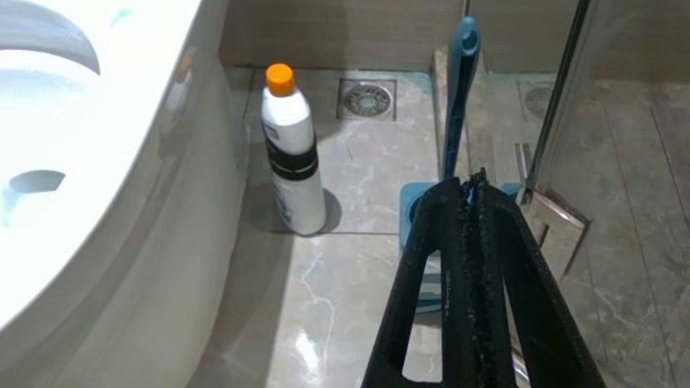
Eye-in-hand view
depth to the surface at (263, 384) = 76.5 centimetres
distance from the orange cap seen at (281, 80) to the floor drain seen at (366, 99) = 37.7 centimetres
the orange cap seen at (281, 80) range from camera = 72.4 centimetres
